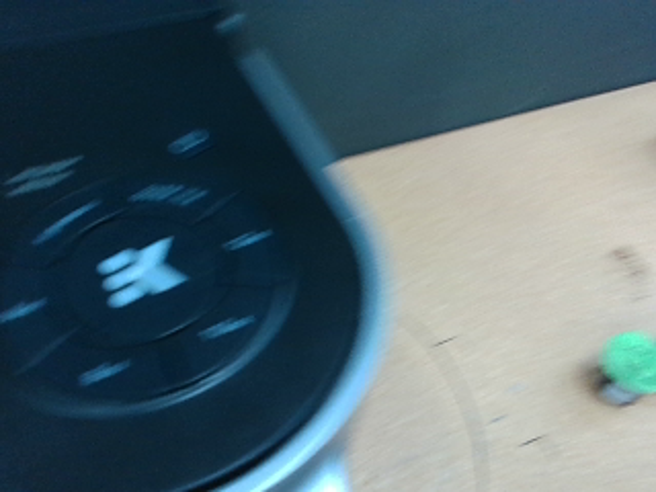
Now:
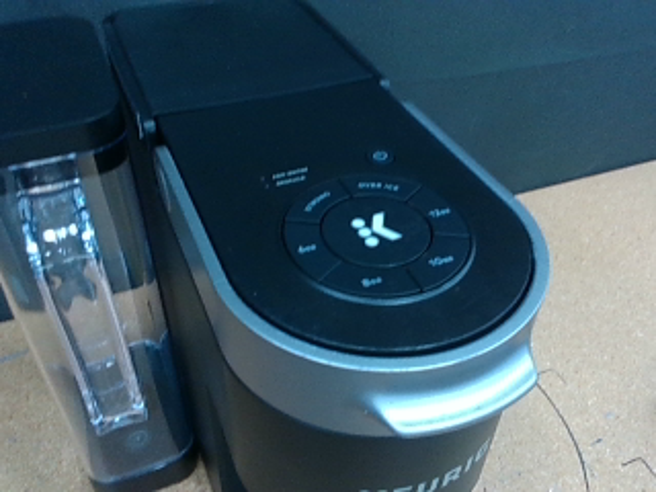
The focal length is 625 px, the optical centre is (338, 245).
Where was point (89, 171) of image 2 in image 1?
out of view
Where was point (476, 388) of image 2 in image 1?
out of view
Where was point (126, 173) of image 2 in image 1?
out of view
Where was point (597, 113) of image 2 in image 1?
[532, 47]
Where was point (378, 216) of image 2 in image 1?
[152, 247]
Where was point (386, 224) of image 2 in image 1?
[160, 262]
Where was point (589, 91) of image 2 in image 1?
[524, 22]
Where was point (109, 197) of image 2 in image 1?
out of view
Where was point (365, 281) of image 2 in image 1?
[100, 368]
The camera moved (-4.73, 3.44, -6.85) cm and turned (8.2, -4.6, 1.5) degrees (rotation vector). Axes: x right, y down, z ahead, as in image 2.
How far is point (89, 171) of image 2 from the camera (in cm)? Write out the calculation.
In image 1: out of view, so can't triangulate
Estimated depth ≈ 28.4 cm
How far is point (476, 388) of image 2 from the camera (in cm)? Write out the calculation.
In image 1: out of view, so can't triangulate
Estimated depth ≈ 18.6 cm
